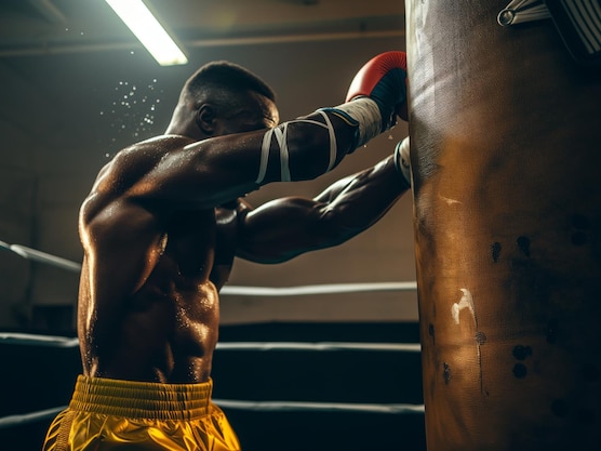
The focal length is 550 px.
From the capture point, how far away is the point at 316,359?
11.8 feet

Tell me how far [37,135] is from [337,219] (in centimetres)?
399

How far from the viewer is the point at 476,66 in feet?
2.55

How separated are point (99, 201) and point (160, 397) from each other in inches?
20.7

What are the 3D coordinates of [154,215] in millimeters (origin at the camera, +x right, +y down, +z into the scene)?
(-374, -25, 1409)

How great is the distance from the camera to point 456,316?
0.77 meters

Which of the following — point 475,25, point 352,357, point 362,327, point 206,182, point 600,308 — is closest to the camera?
point 600,308

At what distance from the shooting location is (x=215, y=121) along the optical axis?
1687mm

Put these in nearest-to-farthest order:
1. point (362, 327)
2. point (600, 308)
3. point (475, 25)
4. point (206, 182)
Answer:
point (600, 308), point (475, 25), point (206, 182), point (362, 327)

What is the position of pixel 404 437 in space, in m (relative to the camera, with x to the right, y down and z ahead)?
(0.61, 1.24, 3.26)

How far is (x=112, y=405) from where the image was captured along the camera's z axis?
4.39 ft

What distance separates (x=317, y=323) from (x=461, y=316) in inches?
139

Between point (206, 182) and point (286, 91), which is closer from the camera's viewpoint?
point (206, 182)

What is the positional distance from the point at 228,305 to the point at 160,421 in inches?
120

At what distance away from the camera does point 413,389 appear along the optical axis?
11.3 feet

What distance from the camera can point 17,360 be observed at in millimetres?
3444

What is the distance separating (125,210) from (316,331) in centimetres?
294

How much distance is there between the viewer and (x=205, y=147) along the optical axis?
51.8 inches

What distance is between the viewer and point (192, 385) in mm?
1463

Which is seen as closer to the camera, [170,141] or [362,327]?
[170,141]

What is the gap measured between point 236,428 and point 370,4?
3.00 meters

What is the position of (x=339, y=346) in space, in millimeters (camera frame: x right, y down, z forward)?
(184, 567, 2601)

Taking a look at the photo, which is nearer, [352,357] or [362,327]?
[352,357]
